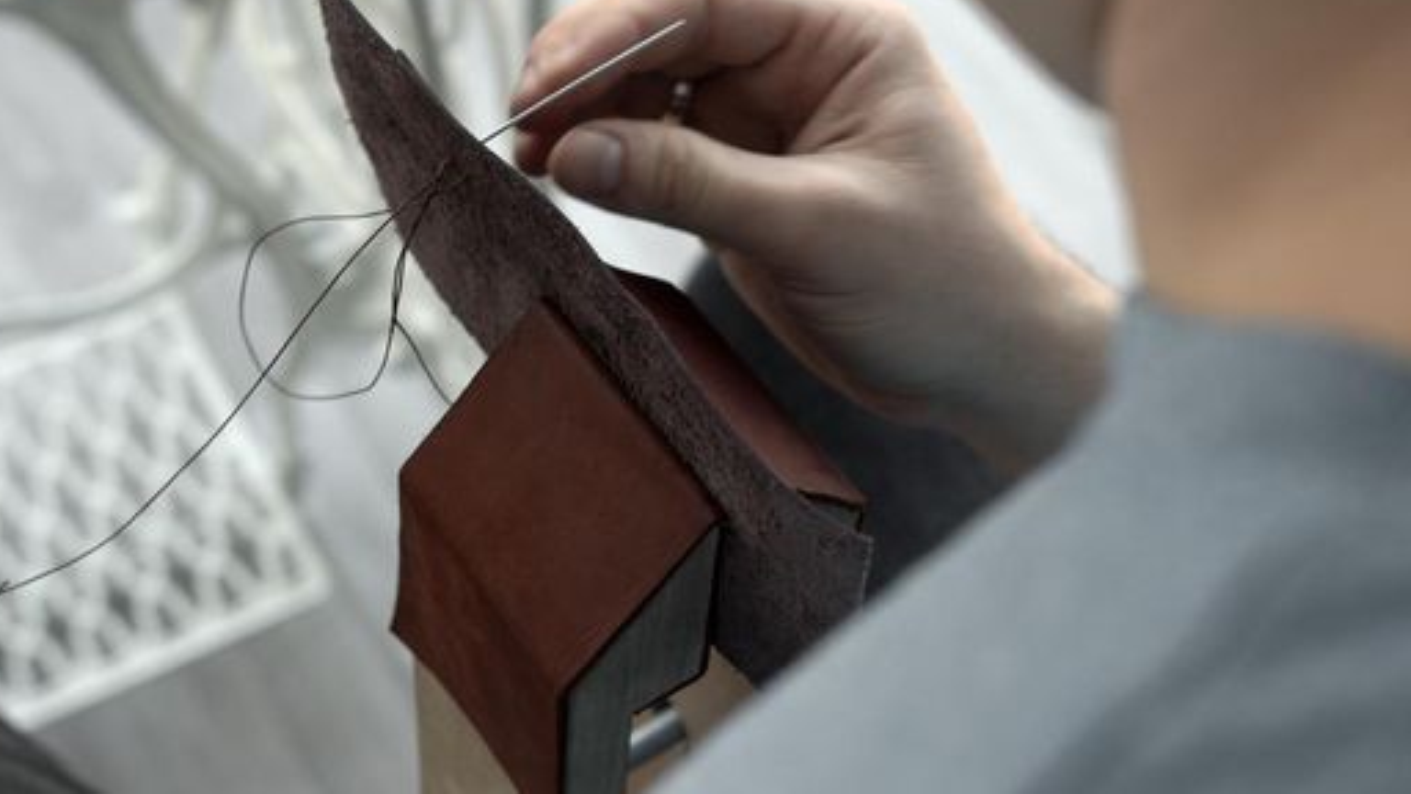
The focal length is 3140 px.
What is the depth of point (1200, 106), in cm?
53.0
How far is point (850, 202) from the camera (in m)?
0.754
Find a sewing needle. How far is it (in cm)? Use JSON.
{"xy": [588, 75], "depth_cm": 73.7}
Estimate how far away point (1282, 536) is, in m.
0.499
